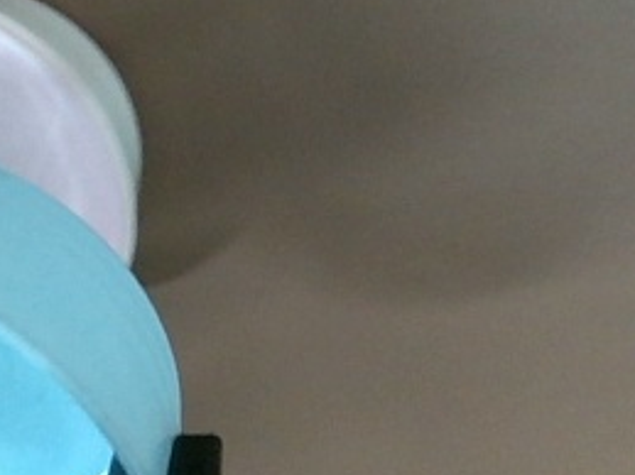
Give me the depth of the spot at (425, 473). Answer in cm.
33.5 cm or so.
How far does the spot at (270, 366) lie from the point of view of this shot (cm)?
32.2 cm from the camera.
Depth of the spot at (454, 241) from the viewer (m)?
0.293 m or so.
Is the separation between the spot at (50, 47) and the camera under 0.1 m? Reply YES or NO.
NO
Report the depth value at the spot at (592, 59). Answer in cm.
Roughly 26.1 cm.
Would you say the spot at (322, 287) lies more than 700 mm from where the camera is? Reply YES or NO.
NO
